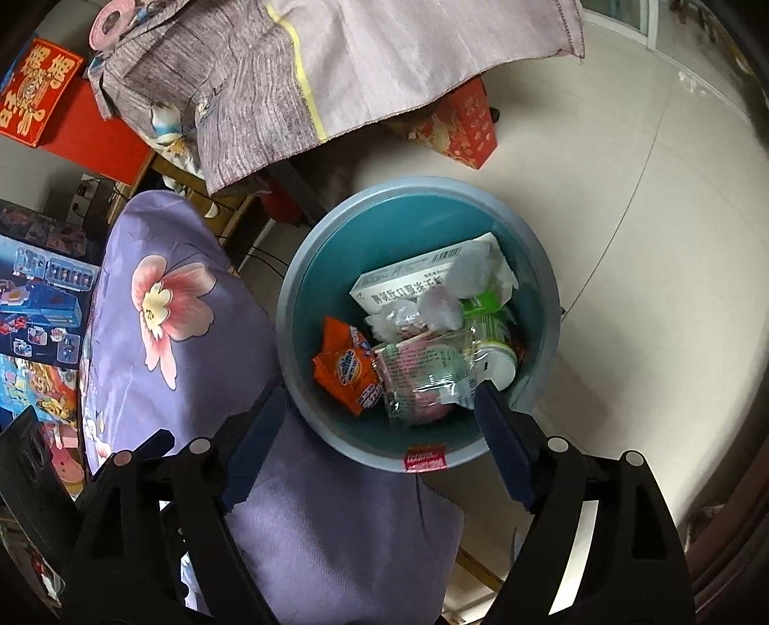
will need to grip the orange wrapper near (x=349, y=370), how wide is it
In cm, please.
About 7.7 cm.
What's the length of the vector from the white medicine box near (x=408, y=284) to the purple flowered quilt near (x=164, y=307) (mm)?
About 245 mm.
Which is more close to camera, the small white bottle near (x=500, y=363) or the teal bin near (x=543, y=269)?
The teal bin.
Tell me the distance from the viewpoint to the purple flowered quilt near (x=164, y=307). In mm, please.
About 238 mm.
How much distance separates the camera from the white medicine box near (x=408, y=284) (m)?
About 0.276 m.
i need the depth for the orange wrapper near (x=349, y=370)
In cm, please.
About 25.3 cm.
